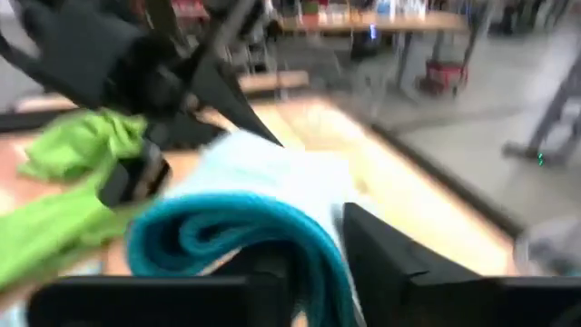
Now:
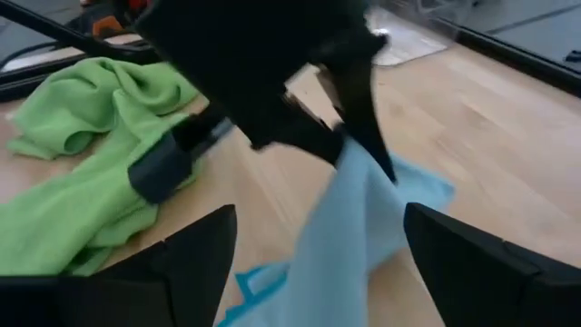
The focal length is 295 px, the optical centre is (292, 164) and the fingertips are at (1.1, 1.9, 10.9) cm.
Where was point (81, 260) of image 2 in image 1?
[65, 251]
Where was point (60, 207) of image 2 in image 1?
[50, 218]
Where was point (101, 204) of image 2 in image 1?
[82, 219]
